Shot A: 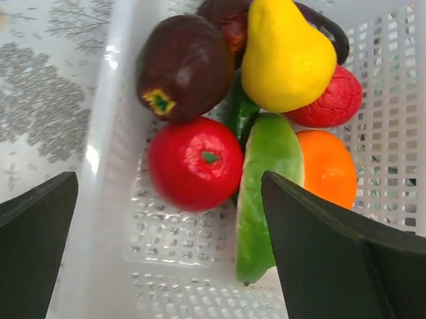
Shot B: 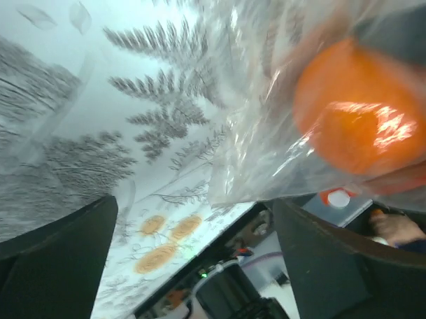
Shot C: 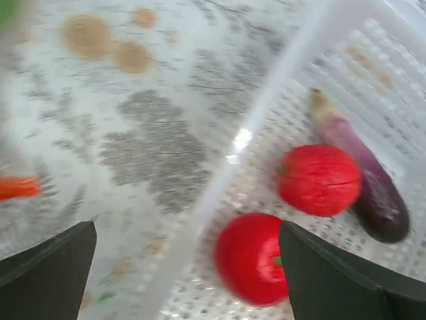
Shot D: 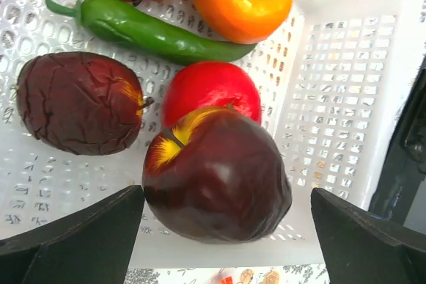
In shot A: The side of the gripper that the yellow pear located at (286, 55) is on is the right.
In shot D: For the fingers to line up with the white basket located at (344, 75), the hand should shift 10.7 cm to the right.
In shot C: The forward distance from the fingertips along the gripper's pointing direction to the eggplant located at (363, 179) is 11.9 cm.
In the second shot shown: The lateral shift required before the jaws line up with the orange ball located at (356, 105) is 7.6 cm to the right.
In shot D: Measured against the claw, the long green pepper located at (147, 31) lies left.
